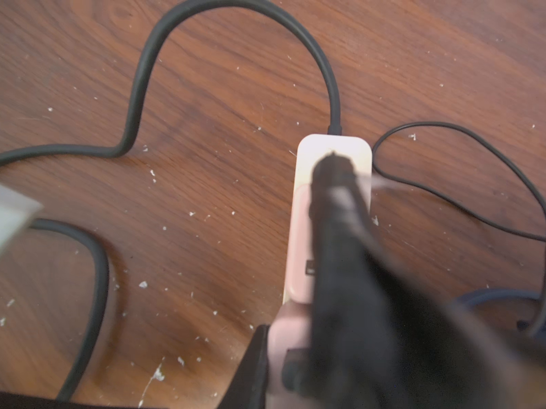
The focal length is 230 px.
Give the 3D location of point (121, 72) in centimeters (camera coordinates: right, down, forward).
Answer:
(-10.4, -8.6, 17.3)

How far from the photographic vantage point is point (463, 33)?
0.149 meters

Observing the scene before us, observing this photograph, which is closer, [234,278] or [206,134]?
[234,278]

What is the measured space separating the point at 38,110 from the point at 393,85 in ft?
0.794

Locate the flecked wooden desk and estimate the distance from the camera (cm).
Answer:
(208, 159), 15.3 cm

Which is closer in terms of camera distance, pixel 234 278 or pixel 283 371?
pixel 283 371

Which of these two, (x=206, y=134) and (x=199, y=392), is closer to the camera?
(x=199, y=392)

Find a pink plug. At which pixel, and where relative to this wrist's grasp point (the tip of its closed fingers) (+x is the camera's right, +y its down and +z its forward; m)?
(289,326), offset (-0.005, -0.013, -0.018)

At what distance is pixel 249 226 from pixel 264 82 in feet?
0.301

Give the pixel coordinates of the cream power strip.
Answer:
(314, 145)

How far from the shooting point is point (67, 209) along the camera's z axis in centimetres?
15.9

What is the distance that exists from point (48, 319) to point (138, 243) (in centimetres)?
6.2

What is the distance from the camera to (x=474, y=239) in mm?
124

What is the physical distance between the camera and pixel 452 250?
125 millimetres

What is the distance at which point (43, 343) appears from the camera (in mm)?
146

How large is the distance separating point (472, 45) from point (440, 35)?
2.3cm

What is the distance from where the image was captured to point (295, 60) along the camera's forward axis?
0.158 metres

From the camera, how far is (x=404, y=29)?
6.08 inches

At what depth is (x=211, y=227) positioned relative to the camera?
144 mm

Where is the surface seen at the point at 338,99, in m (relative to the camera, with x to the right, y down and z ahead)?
(0.042, -0.062, 0.142)
